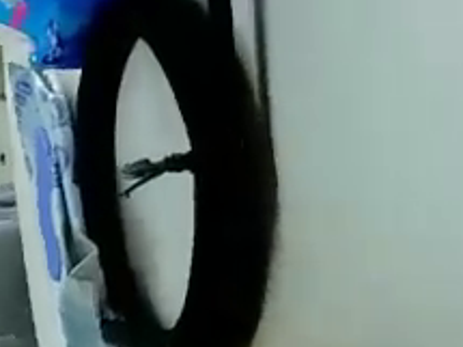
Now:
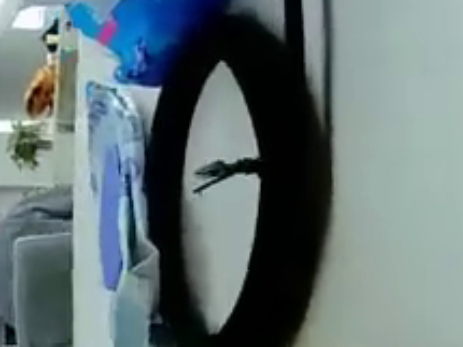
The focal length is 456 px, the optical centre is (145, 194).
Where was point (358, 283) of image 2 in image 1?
[313, 274]
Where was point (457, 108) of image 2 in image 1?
[417, 86]
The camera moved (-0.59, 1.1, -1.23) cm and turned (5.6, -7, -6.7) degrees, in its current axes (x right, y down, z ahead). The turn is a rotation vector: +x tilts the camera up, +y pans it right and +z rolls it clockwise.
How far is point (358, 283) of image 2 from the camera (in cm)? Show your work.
In image 1: (313, 274)
Lens distortion: too large to triangulate
Depth ≈ 10.6 cm
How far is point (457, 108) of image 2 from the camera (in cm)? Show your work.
In image 1: (417, 86)
Lens distortion: too large to triangulate
Depth ≈ 7.4 cm
